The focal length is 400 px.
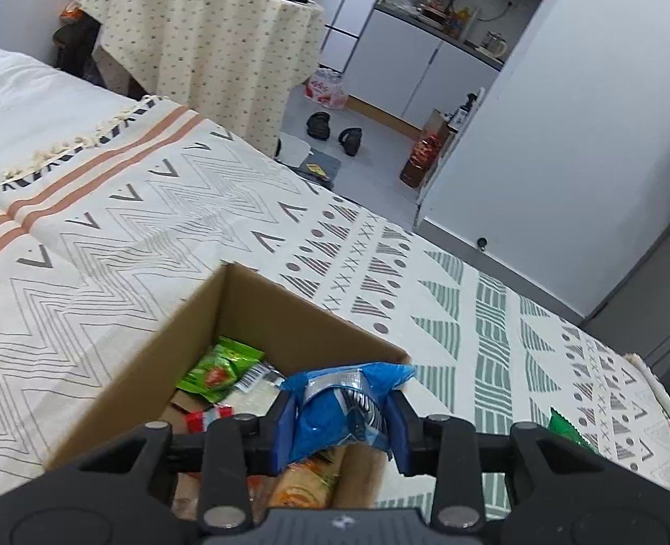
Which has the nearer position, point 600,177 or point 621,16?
point 621,16

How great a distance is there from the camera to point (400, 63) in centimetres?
234.5

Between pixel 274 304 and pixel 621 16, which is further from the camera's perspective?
pixel 621 16

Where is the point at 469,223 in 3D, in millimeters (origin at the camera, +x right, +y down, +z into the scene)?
(564, -211, 1608)

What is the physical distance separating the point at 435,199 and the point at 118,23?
1345 millimetres

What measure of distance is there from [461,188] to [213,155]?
47.43 inches

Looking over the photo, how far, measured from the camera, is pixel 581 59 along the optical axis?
1093 millimetres

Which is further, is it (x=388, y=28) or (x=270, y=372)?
(x=388, y=28)

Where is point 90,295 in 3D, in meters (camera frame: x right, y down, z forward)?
(-0.230, 0.017, 0.325)

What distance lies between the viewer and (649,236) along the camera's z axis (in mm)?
1300

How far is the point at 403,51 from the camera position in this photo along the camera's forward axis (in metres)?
2.289

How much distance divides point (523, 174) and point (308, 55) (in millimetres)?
986

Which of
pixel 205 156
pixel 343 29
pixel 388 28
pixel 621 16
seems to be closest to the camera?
pixel 205 156

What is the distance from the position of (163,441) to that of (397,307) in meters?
0.416

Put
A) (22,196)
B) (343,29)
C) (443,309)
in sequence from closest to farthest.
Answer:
(22,196) < (443,309) < (343,29)

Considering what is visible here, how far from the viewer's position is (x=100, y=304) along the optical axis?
32.2 centimetres

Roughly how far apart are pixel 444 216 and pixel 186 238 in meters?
1.371

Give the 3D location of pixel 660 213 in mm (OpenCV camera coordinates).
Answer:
(1338, -278, 1234)

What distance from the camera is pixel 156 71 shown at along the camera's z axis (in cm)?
69.2

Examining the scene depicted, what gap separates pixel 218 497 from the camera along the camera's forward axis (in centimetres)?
6.2

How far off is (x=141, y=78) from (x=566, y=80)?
4.471ft

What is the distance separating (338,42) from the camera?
9.138 ft

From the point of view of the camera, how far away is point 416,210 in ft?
5.822
